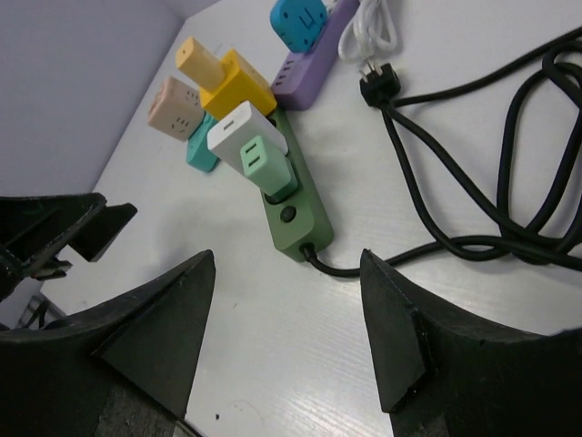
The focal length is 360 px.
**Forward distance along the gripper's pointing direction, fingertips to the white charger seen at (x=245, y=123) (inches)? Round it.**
About 7 in along the axis.

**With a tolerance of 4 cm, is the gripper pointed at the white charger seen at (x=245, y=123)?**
no

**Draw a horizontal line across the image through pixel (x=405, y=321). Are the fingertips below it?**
No.

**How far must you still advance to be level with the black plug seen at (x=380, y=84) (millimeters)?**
About 223 mm.

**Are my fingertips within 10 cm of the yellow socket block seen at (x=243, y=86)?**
no

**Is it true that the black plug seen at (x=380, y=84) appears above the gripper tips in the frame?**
Yes.

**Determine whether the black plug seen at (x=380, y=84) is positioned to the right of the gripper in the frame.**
yes

